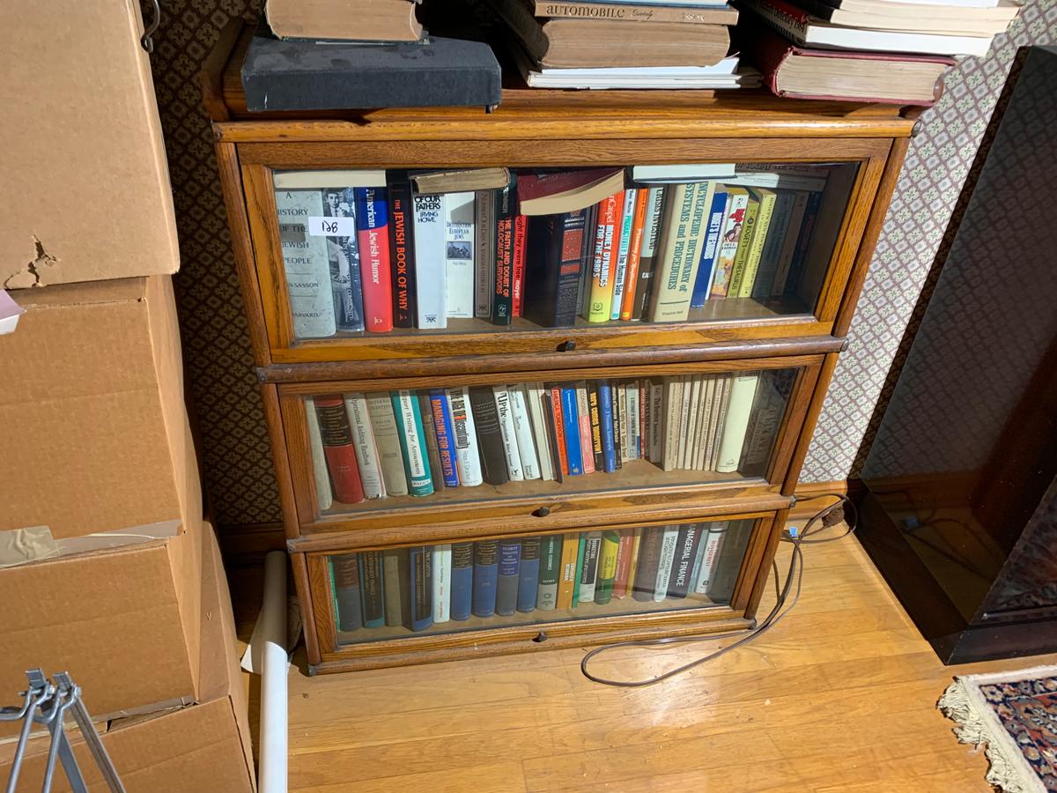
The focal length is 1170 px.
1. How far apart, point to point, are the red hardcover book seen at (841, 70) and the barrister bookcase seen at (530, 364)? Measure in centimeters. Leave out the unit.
60.8
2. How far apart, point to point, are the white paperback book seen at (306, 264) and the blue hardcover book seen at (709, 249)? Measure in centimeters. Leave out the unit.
61.2
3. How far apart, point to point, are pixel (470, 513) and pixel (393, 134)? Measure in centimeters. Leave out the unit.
68.4
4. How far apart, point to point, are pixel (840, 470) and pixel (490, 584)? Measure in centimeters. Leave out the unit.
83.7
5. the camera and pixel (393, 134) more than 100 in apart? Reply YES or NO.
NO.
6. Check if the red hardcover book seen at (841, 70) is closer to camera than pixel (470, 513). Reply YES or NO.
YES.
